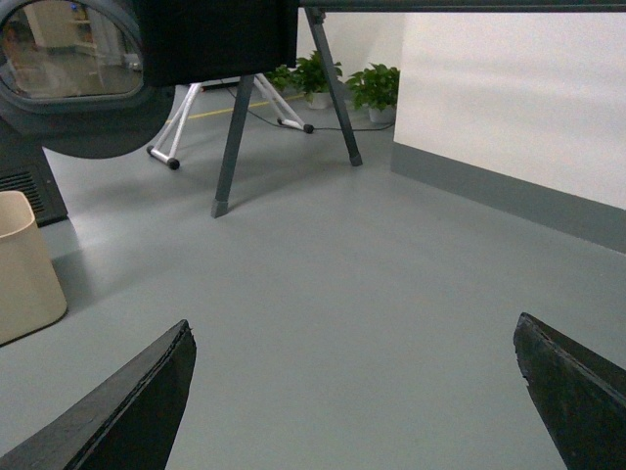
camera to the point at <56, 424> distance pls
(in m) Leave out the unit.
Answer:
0.066
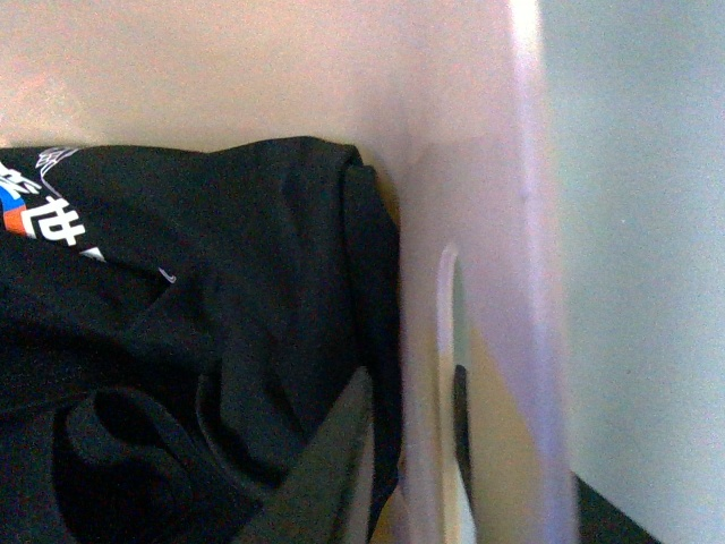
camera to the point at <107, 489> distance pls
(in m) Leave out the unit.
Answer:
0.193
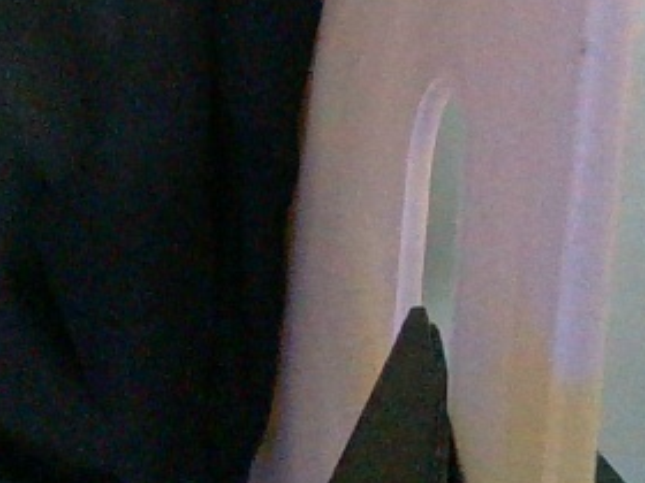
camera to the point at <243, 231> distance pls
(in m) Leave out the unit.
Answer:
0.183
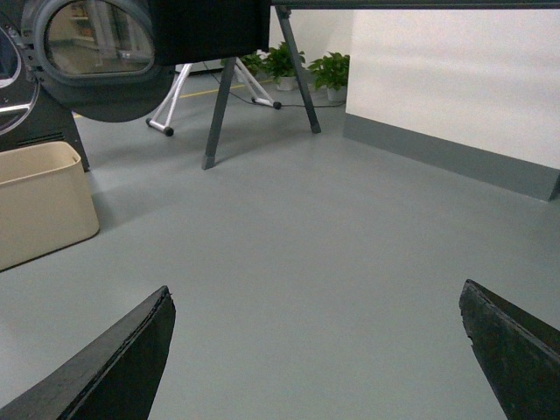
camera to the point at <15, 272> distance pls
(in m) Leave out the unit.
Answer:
0.913
